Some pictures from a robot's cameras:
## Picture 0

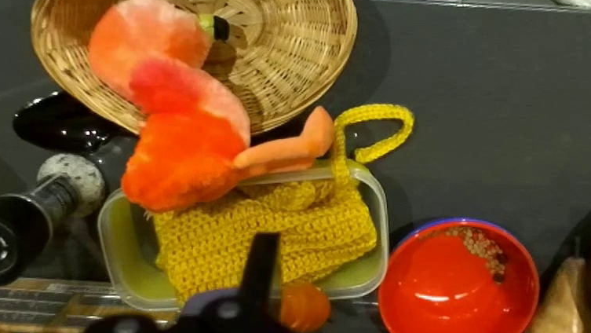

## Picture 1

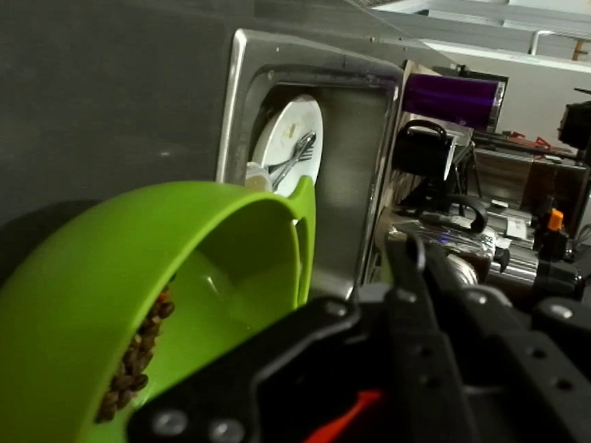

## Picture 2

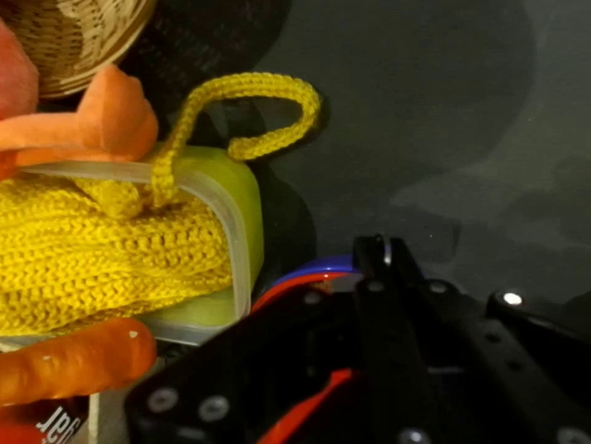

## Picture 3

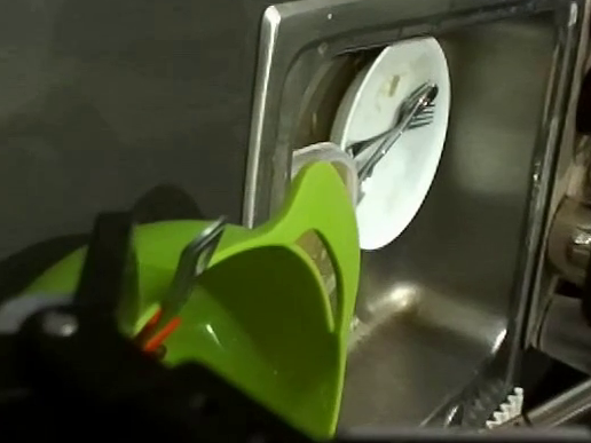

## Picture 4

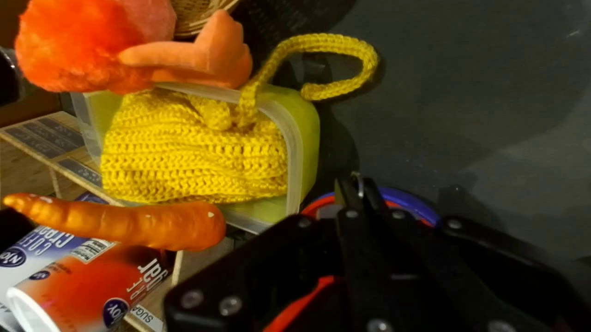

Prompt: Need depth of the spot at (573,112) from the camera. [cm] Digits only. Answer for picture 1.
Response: 161.7

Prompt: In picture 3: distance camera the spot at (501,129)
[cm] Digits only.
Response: 90.1

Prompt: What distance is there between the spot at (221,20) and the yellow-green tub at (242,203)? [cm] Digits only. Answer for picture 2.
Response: 10.1

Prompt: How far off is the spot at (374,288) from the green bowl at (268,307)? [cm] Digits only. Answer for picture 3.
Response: 60.1

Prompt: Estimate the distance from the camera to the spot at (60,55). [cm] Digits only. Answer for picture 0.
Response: 43.8

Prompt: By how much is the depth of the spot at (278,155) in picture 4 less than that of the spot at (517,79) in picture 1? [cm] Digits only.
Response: 173.5

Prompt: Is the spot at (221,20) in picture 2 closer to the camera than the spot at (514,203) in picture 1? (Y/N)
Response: Y.

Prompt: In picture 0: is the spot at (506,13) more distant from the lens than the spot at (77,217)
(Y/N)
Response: N.

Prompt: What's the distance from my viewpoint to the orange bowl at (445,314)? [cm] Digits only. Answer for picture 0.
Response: 53.7

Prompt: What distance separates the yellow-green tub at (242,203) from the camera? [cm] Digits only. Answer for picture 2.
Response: 24.9

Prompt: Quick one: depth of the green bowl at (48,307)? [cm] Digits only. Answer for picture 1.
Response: 14.9

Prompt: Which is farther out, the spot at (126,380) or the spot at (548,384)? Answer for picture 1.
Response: spot at (126,380)

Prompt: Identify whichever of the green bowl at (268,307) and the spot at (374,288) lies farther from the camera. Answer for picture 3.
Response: spot at (374,288)

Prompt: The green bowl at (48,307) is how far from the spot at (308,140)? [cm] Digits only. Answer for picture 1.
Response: 66.4

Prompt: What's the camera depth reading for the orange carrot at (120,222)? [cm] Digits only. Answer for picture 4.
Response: 21.1

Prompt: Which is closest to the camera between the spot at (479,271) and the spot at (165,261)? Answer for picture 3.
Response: spot at (165,261)

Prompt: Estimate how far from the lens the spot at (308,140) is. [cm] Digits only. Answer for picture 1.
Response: 78.9

